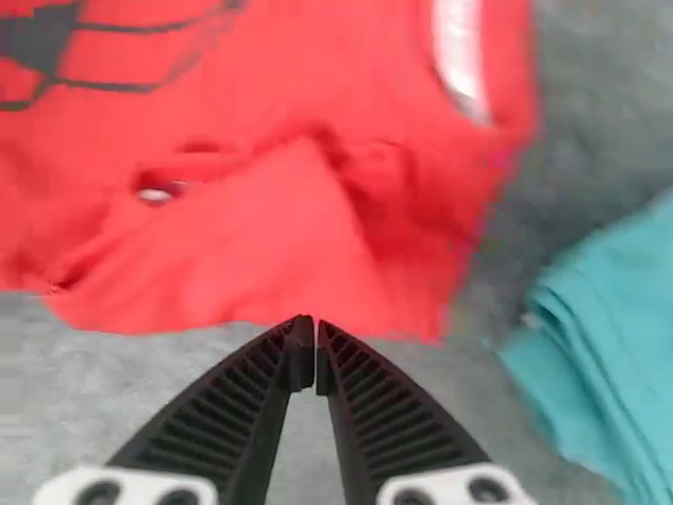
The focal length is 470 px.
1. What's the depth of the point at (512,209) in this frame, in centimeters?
19.1
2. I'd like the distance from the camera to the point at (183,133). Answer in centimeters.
17.8
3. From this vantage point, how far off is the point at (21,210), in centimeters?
17.1
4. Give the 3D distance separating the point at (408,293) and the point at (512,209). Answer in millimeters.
59
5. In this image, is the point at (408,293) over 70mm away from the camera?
yes
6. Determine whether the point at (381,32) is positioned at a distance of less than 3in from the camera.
no
